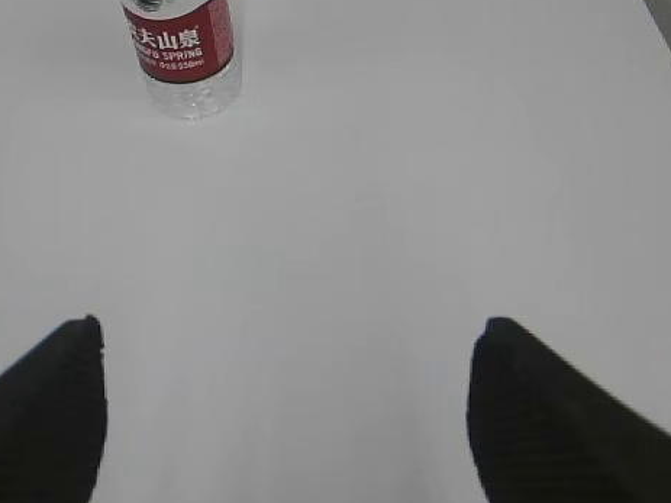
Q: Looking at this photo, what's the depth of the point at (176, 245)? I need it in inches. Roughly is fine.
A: It's 16 in away.
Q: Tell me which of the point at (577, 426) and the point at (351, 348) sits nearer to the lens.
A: It's the point at (577, 426).
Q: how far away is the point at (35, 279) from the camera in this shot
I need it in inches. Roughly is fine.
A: Roughly 15 in.
